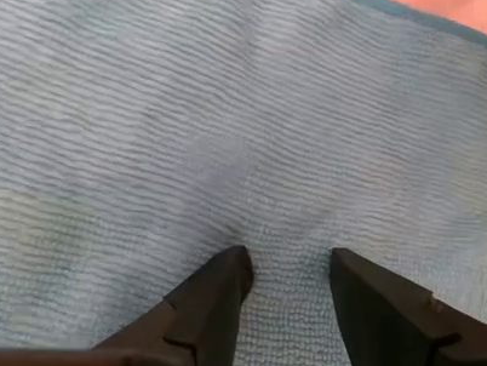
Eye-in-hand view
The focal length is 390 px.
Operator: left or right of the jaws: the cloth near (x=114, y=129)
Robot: The answer is left.
